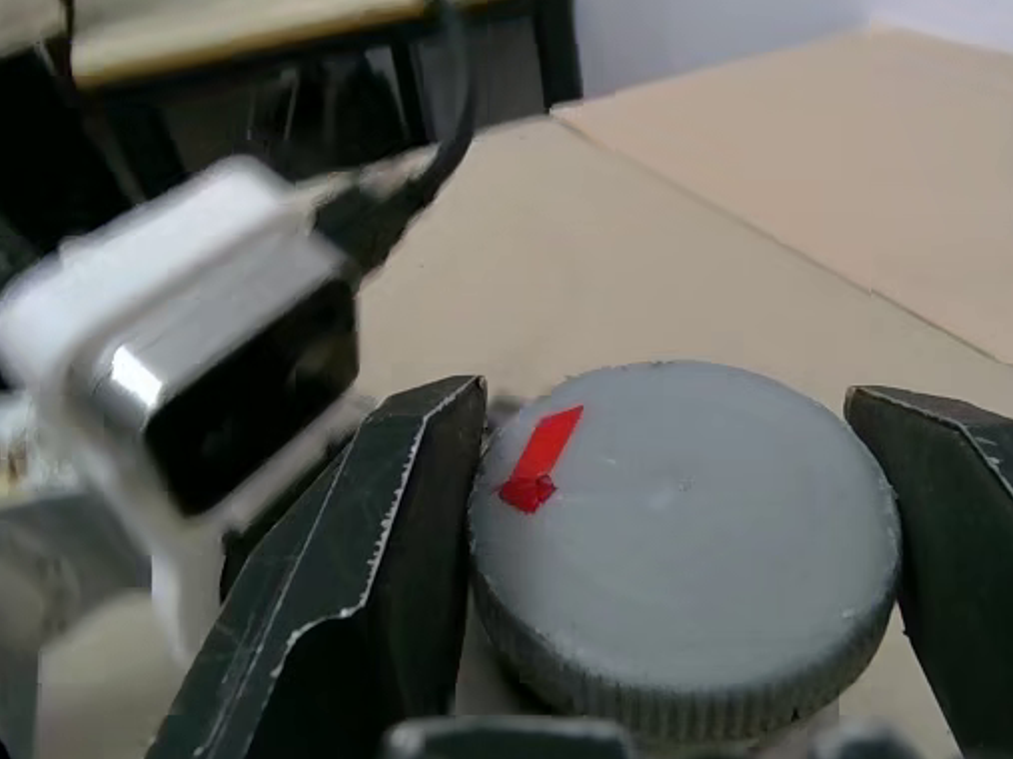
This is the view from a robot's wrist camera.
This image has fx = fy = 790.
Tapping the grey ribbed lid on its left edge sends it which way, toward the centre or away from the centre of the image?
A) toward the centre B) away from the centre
B) away from the centre
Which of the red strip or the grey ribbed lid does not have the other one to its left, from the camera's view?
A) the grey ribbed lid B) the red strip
B) the red strip
